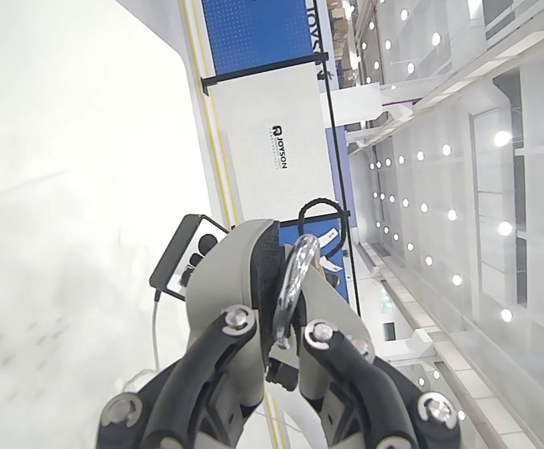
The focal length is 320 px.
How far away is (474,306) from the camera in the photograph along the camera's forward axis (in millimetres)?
5419

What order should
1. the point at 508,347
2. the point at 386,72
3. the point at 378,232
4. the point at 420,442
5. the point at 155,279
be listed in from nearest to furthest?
the point at 420,442, the point at 155,279, the point at 508,347, the point at 386,72, the point at 378,232

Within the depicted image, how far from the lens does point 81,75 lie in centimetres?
33.9

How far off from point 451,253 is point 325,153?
4631 millimetres

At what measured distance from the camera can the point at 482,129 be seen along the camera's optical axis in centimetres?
491.5

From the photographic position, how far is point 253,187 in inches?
111.90

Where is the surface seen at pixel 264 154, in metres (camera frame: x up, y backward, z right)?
(0.580, -2.747, -0.062)

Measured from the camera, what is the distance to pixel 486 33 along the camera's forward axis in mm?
4339

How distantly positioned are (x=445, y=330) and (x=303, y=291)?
708.5 centimetres

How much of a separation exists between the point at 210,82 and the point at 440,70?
4.408 m

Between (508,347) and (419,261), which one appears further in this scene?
(419,261)

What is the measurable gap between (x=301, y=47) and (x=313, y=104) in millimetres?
413

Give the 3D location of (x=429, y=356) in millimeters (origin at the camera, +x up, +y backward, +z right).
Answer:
(-2479, -5672, 2957)

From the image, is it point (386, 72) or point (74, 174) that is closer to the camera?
point (74, 174)

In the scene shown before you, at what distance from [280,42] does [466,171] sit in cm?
434.7

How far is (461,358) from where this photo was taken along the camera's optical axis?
5434 mm

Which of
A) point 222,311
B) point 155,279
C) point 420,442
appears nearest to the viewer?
point 420,442

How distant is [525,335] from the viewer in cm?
440.3

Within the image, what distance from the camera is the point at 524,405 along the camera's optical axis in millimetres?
4342

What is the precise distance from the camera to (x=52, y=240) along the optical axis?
272 mm

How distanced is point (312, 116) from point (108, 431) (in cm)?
271.0

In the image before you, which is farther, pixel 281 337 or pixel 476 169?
pixel 476 169

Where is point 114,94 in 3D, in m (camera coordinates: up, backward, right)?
(0.153, -0.393, -0.185)
